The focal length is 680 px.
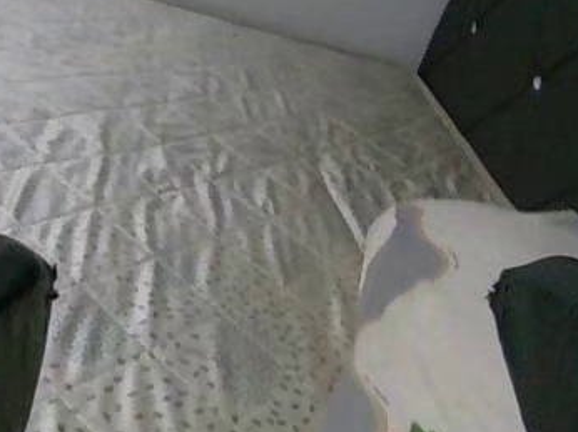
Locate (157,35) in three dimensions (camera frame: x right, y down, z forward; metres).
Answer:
(-0.240, -0.325, 1.232)

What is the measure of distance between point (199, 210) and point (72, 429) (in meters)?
0.360

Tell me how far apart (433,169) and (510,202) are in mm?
131

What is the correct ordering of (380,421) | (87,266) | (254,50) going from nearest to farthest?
(380,421), (87,266), (254,50)

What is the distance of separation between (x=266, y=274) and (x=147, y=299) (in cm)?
15.4

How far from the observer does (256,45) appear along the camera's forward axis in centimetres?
135.7

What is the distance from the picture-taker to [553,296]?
0.091 m

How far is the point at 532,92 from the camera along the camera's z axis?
1.159 metres

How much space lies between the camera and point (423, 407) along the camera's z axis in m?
0.462

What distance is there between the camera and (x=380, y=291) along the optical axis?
2.050ft

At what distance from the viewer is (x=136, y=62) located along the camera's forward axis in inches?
43.46

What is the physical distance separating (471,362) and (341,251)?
1.210 ft

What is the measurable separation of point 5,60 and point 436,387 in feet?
2.549

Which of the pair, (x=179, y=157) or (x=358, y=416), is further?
(x=179, y=157)

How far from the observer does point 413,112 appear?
1.336 m

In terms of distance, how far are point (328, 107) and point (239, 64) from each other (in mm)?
181

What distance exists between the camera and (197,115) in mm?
1018

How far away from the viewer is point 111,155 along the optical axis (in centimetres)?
84.4

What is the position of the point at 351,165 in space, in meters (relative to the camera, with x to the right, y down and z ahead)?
(0.092, -0.075, 1.064)

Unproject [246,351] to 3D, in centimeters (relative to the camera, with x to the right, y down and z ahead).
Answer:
(-4.2, 12.8, 64.2)

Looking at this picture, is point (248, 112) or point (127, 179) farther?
point (248, 112)

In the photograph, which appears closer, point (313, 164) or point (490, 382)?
point (490, 382)

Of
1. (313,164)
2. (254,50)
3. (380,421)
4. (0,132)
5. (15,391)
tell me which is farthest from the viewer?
(254,50)
